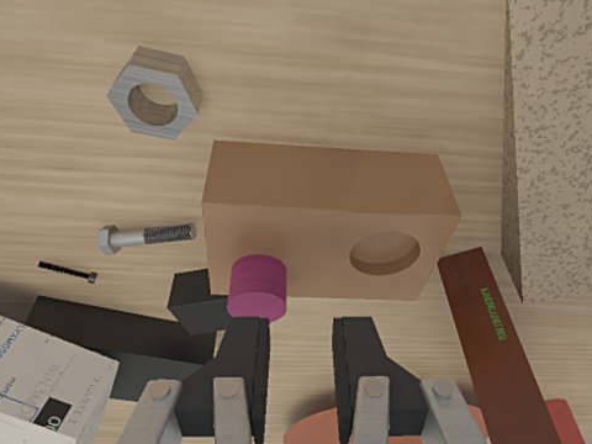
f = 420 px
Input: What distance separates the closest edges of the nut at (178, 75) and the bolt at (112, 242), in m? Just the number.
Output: 0.054
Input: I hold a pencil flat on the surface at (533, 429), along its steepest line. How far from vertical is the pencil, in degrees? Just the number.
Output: 0
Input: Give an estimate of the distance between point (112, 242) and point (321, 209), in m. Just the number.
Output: 0.108
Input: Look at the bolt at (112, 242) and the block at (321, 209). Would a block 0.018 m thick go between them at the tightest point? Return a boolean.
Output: false
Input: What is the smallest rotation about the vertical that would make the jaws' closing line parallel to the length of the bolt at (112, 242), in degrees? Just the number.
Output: 7
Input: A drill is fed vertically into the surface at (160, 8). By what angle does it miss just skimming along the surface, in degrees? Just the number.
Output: 90
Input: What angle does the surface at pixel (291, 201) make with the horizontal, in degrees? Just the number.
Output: 88
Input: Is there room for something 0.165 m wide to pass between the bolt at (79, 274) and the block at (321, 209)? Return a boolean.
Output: false
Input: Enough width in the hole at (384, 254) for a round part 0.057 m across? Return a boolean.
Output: false
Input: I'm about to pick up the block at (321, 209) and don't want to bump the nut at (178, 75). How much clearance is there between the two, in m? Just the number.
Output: 0.015
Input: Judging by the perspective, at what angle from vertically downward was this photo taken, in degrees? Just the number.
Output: 47
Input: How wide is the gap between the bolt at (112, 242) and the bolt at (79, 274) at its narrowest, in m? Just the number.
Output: 0.030
